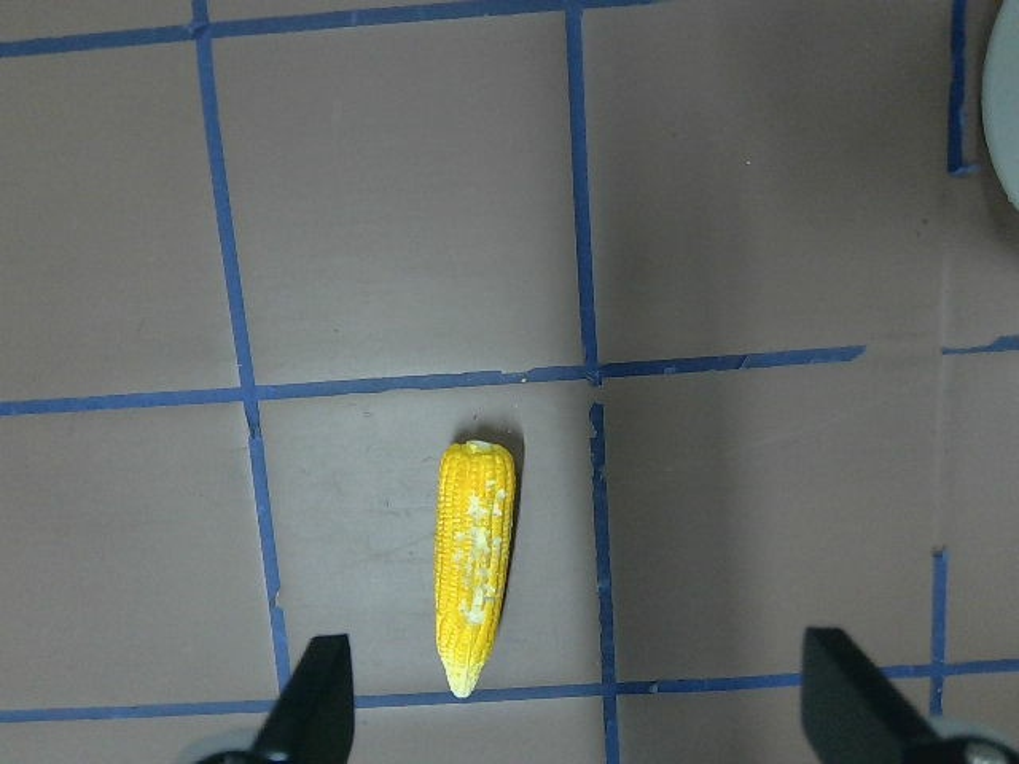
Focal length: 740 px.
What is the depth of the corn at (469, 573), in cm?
51.5
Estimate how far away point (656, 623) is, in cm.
53.1
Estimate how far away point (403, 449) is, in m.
0.512
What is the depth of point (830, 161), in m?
0.473
